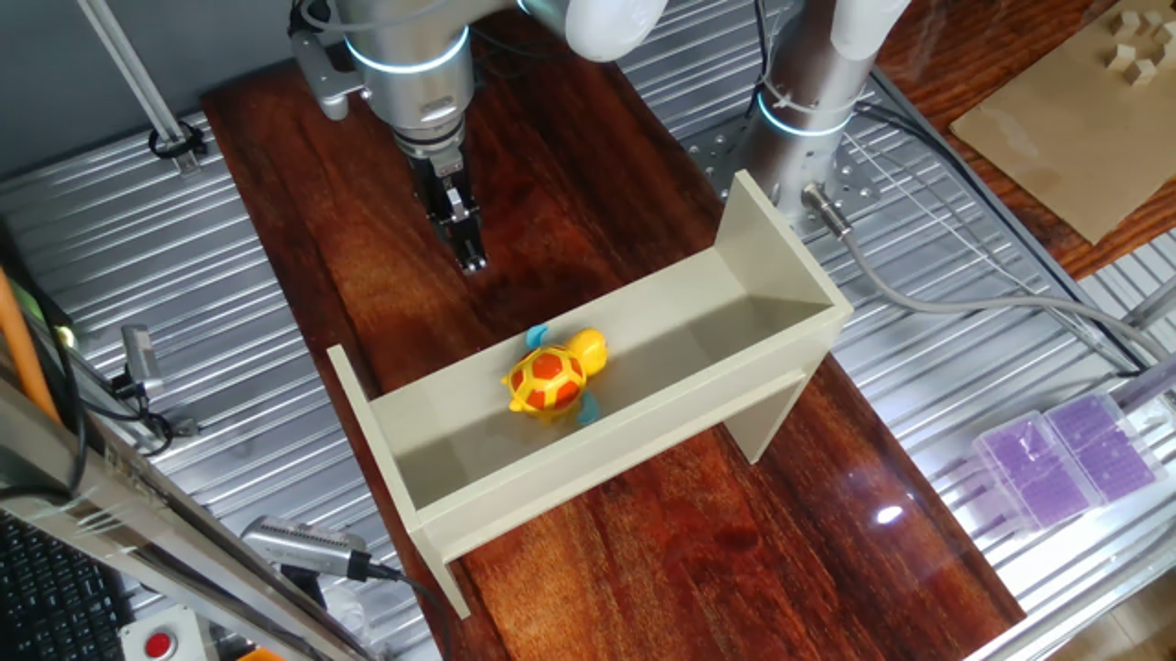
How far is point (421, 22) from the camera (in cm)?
64.1
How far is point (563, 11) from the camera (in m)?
0.622
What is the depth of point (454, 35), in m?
0.678
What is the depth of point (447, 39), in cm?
67.3
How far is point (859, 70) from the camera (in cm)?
99.2
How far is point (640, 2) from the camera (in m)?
0.627
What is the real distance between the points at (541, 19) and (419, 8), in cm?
9.2
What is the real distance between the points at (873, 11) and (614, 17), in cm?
41.1
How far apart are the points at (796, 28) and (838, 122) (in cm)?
14.8
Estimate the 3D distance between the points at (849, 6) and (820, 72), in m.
0.111
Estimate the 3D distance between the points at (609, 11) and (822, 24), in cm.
41.5
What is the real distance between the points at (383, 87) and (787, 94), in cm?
53.9
